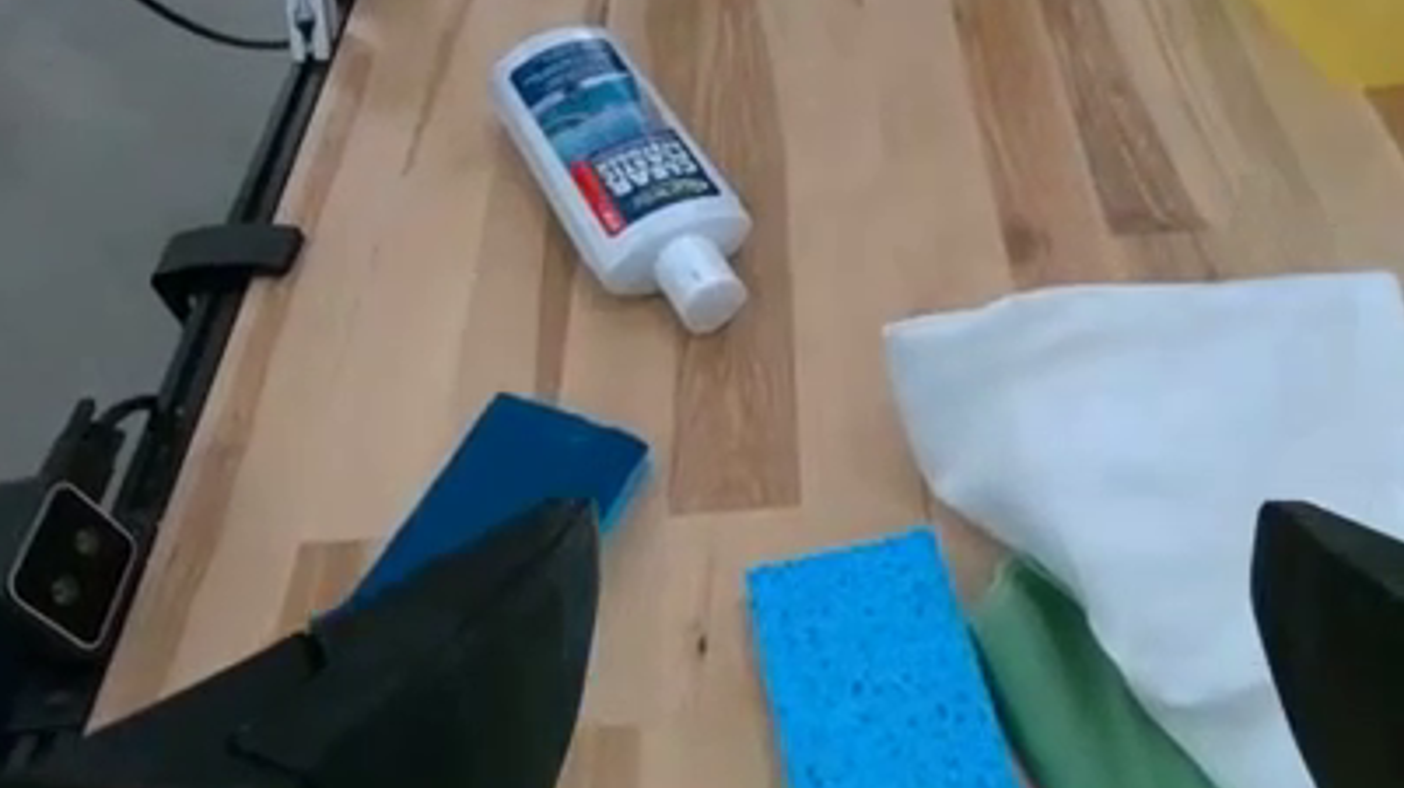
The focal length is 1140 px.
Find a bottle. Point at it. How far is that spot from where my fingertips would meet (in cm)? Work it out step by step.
Where the fingertips would meet: at (934, 544), depth ~ 10.9 cm
Bottle: at (631, 183), depth ~ 45.8 cm
Forward = object depth - fingertip depth = 45.8 - 10.9 = 34.9 cm
Right of the fingertips ~ -8.8 cm
Down from the fingertips ~ -8.6 cm
Distance = sqrt(forward**2 + right**2 + down**2) = sqrt(34.9**2 + (-8.8)**2 + (-8.6)**2) = 37.0 cm
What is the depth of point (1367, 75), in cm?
51.4
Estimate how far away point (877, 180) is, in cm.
50.0
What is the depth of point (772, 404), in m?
0.423
